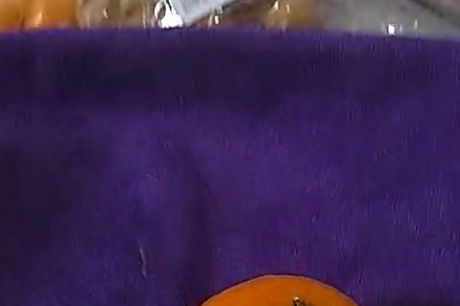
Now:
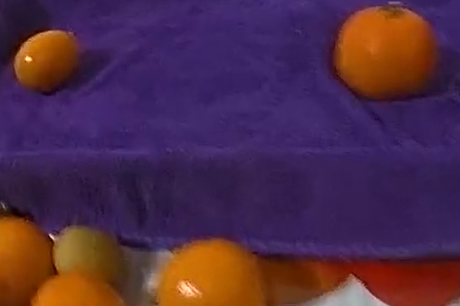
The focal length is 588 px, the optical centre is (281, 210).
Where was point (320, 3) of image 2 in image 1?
[189, 175]
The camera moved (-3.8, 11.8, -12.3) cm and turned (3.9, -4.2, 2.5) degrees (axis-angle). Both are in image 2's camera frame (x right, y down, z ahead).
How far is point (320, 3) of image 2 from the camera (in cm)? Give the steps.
Match in image 1: (189, 175)
Lens distortion: too large to triangulate
Estimated depth ≈ 31.2 cm
